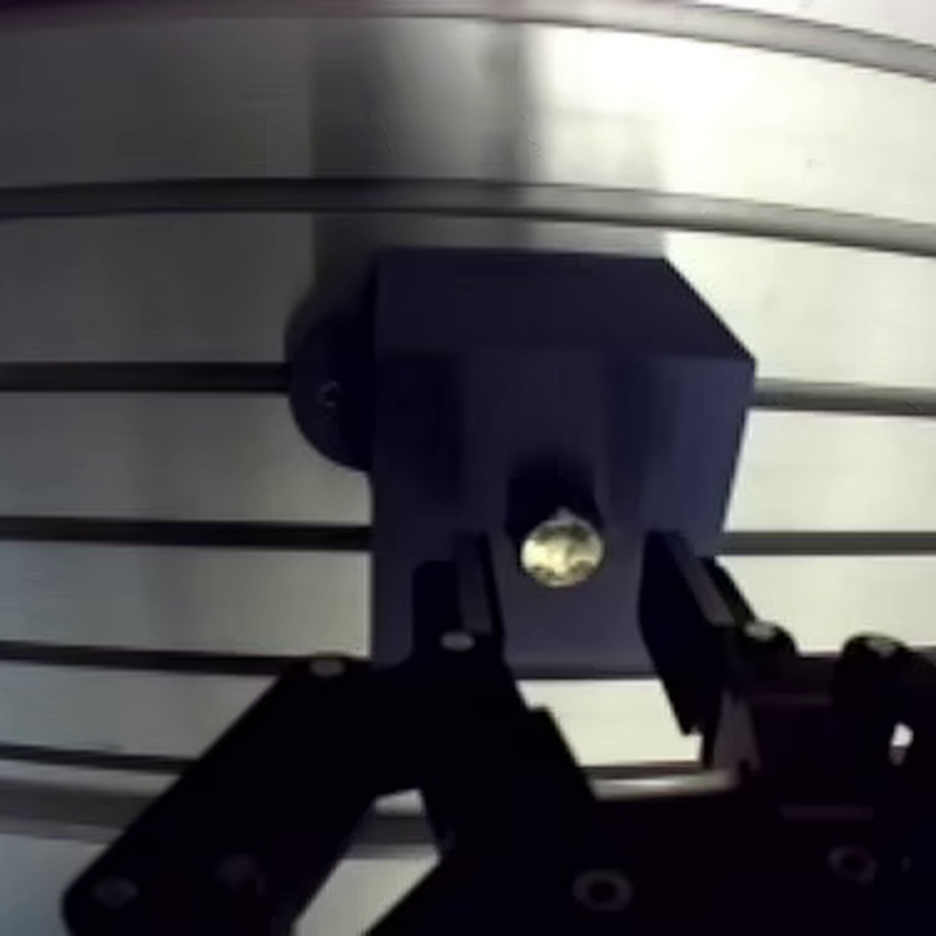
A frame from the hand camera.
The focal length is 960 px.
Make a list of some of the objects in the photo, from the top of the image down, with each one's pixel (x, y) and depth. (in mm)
1. black plastic part: [329, 359]; 239 mm
2. black plastic part: [509, 389]; 177 mm
3. gold metal knob: [563, 548]; 182 mm

